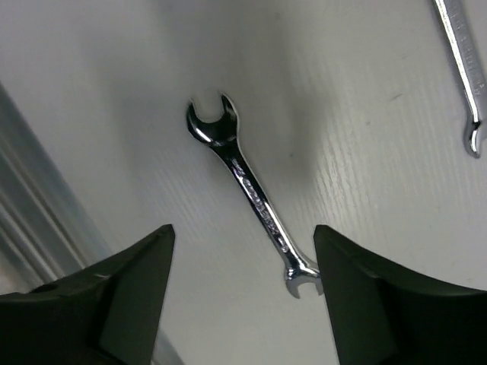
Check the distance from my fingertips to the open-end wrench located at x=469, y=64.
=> 14.8 cm
